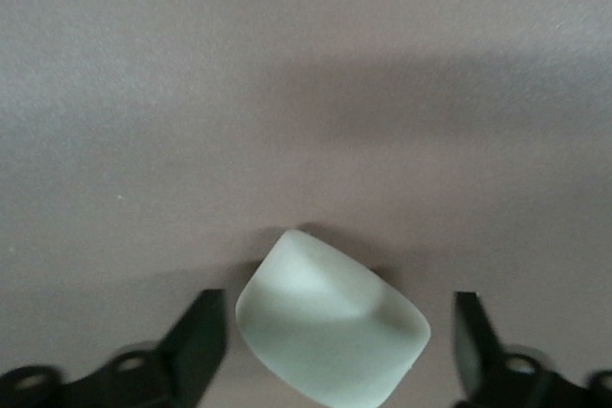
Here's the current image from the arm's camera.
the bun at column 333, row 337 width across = 5.6 cm
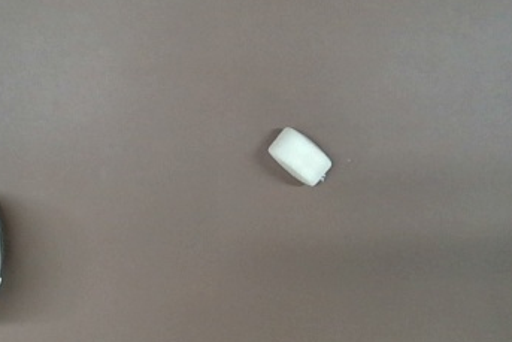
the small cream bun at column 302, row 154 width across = 4.0 cm
